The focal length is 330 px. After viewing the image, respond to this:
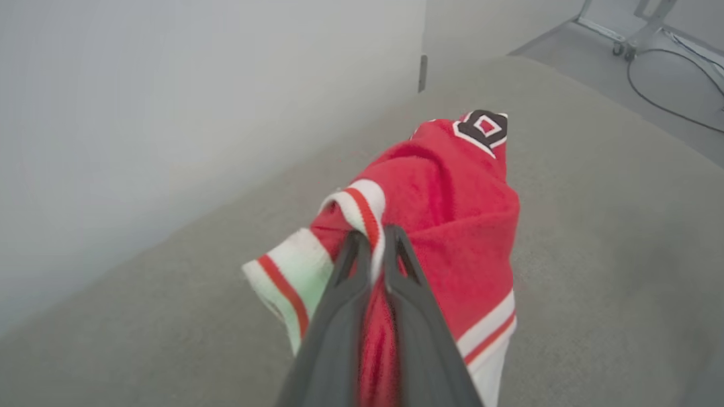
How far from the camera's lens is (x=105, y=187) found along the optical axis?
439 millimetres

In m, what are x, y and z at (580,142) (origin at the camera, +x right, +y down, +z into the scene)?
(0.326, -0.090, 0.463)

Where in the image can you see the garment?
[455, 209]

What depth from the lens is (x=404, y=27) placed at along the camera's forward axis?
57.7cm

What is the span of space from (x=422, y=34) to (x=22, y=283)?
74.4 cm

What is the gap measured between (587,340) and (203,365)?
0.373 m

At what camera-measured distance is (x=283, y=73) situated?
49.1cm

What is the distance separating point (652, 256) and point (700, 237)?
8.2 centimetres

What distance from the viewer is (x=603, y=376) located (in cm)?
30.5

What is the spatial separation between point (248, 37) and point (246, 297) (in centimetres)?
32.2

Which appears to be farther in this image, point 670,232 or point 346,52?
point 346,52

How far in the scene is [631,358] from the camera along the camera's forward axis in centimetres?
31.2

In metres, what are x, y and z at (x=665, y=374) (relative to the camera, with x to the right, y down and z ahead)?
(0.300, 0.171, 0.306)

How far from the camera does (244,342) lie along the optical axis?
32.9 centimetres

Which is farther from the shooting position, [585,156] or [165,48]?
[585,156]

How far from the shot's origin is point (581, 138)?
468 mm

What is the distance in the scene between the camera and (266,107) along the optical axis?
512mm

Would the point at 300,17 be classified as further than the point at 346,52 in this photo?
No
